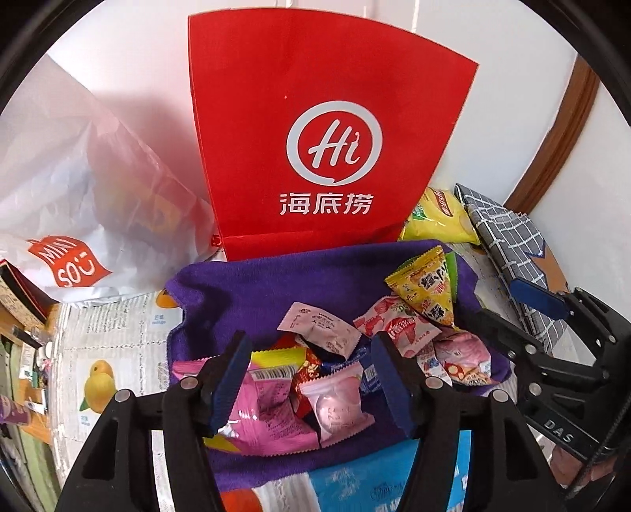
Of the red bag and the purple towel, which lies nearer to the camera? The red bag
Find the distance between the pale pink snack packet at (323, 329) and the camera. In inches, please. A rough figure will do. 9 inches
Longest visible extent of the pale pink snack packet at (323, 329)? In inches, please. A rough figure will do. 3 inches
